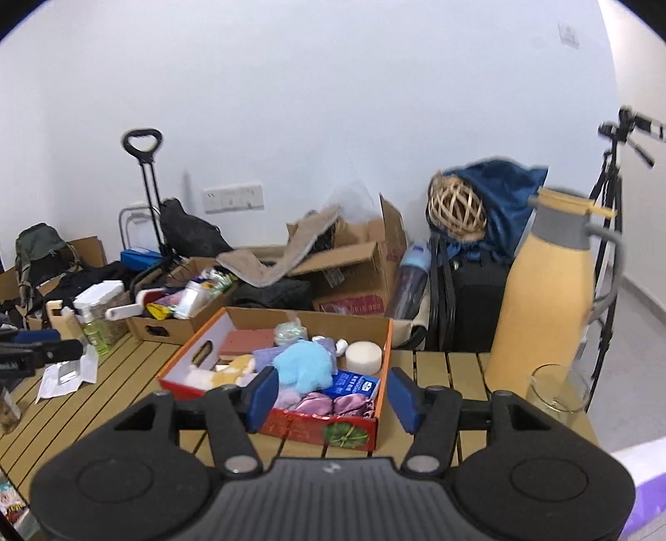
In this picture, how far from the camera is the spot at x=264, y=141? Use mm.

About 928 mm.

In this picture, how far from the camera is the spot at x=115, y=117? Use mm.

About 915 mm.

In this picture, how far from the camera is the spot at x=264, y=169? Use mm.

About 975 mm.

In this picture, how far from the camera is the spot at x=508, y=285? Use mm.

About 374 mm.

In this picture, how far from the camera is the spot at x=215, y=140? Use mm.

About 944 mm.

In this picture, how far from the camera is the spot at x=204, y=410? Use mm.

About 81 mm.

